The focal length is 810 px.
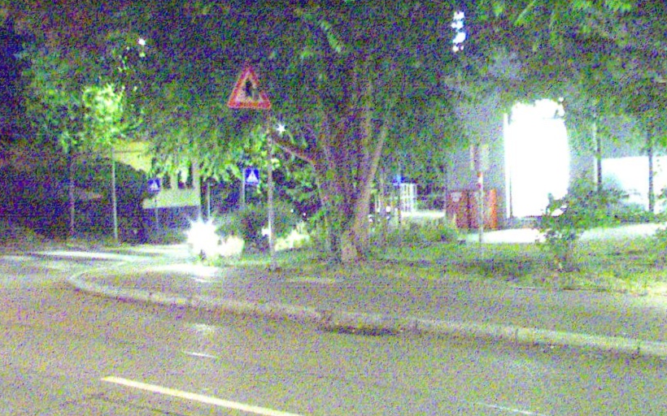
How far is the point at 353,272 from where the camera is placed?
12080 mm

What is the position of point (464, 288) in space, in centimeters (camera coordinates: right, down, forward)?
(161, 97, 1016)

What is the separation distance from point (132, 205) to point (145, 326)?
32.7 m

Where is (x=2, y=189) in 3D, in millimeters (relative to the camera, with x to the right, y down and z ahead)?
(-17273, -916, 41285)

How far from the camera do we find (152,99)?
15160mm

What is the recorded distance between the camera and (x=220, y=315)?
31.9 ft

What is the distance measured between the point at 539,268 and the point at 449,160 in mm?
3795

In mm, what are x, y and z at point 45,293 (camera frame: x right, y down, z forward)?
(-4468, 1293, 12319)

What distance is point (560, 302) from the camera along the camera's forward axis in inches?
352

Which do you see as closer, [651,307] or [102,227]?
[651,307]

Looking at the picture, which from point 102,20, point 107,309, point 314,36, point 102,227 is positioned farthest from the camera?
point 102,227

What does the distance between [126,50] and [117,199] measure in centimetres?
2814

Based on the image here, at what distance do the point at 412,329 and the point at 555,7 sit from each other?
3581 mm

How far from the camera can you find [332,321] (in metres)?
9.04

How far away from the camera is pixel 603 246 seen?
51.9 feet

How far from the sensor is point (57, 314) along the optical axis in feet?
33.2

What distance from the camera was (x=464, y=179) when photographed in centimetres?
2551

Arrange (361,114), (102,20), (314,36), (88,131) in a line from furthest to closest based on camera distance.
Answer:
(88,131)
(361,114)
(102,20)
(314,36)

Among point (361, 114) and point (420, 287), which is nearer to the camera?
point (420, 287)

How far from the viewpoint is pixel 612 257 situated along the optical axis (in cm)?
1328

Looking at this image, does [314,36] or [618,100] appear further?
[618,100]

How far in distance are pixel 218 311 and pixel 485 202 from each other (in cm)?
1579

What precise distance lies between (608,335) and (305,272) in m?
5.68
